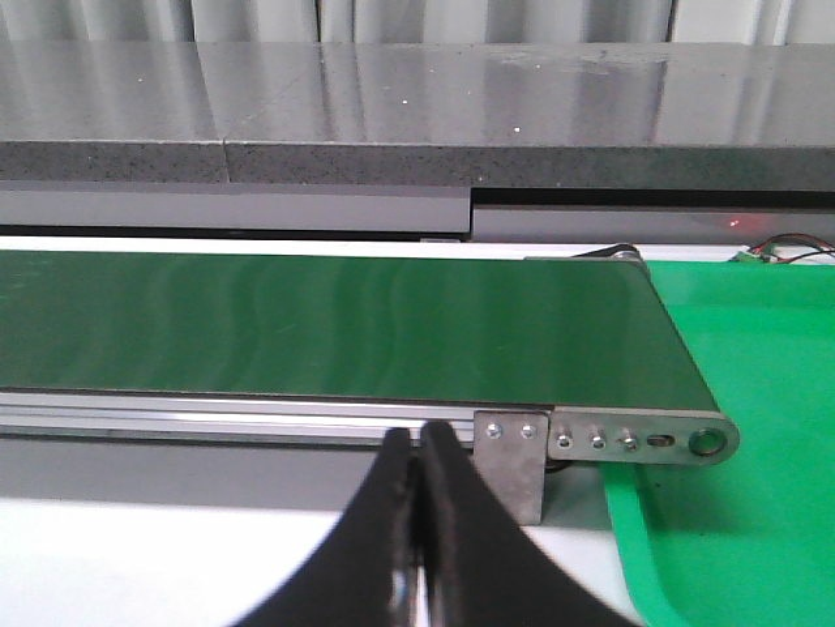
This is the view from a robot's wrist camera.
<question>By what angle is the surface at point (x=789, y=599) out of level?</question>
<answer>around 1°</answer>
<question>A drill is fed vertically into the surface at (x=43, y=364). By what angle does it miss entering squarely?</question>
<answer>around 1°</answer>
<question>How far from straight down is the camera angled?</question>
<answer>around 59°</answer>
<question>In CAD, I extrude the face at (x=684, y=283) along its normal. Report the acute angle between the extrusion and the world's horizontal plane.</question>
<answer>around 19°</answer>
